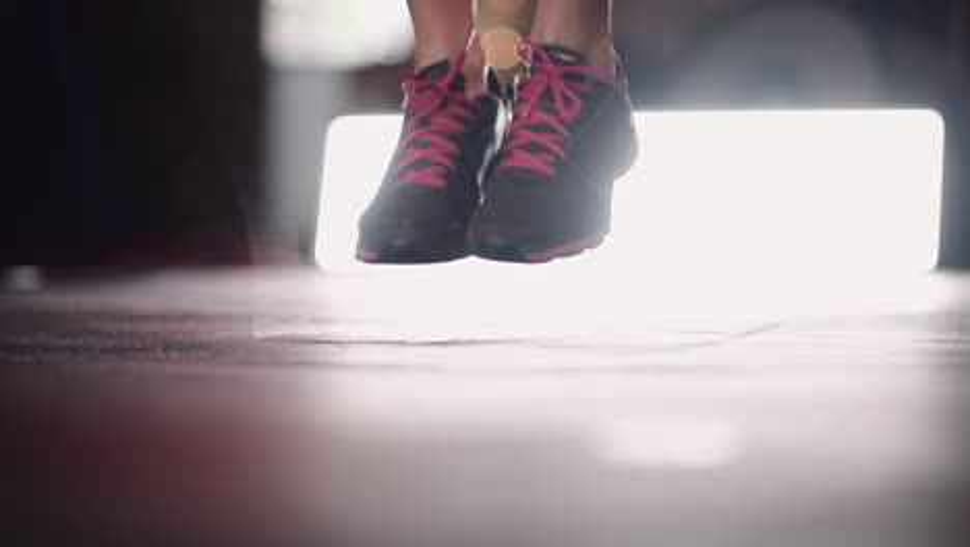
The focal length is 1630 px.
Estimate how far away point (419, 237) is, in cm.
119.1
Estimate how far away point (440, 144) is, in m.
1.235
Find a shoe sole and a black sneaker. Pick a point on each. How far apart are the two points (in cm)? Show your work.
Shoe sole: pixel (544, 253), depth ≈ 117.9 cm
Black sneaker: pixel (556, 162), depth ≈ 121.4 cm
Offset across the image ≈ 6.9 cm
Depth offset = 121.4 - 117.9 = 3.5 cm
Distance = sqrt(offset across the image^2 + depth offset^2) = sqrt(6.9^2 + 3.5^2) = 7.7 cm
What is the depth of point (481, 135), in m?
1.265
